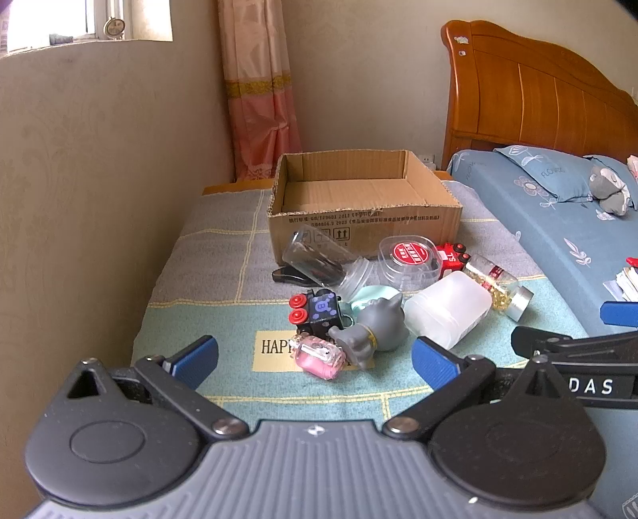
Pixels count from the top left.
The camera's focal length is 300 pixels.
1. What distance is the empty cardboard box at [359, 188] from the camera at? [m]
Maybe 0.537 meters.
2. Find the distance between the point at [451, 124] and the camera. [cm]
107.2 centimeters from the camera.
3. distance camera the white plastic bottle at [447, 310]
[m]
The white plastic bottle at [447, 310] sits about 0.267 meters away.
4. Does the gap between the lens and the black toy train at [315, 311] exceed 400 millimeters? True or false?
false
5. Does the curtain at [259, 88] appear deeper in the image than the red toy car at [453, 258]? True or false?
true
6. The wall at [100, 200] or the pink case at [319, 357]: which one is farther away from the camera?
It would be the wall.
